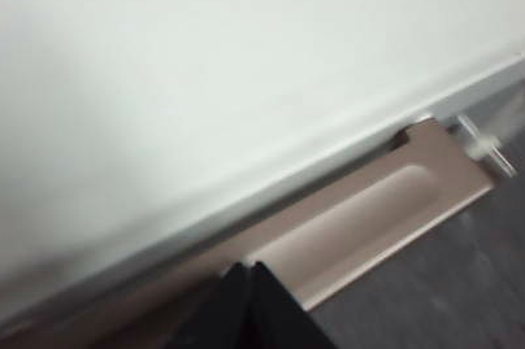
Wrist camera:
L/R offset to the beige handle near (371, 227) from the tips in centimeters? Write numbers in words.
Right three centimetres
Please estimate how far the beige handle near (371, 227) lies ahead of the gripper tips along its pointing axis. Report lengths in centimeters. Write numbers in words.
Two centimetres
